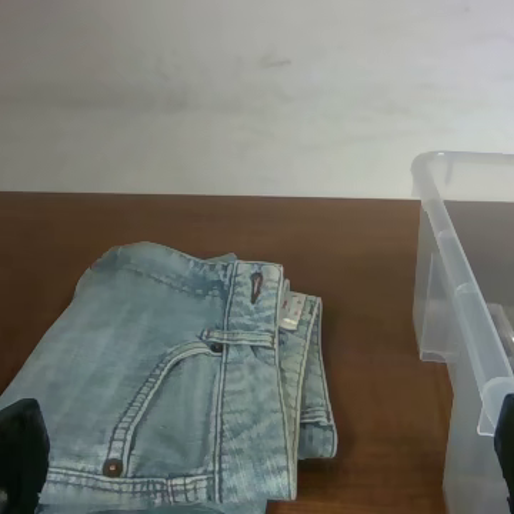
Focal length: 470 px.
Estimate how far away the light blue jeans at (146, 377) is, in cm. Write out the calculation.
Real span ≈ 19.7 cm
Opposite edges: (16, 377), (324, 377)
Span in the image = 324 - 16 = 308 px
Distance from the camera = focal length * real span / span in the image = 470 * 19.7 / 308 = 30.1 cm
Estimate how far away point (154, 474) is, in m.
0.230
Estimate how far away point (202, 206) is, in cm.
61.0
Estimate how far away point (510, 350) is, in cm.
36.1
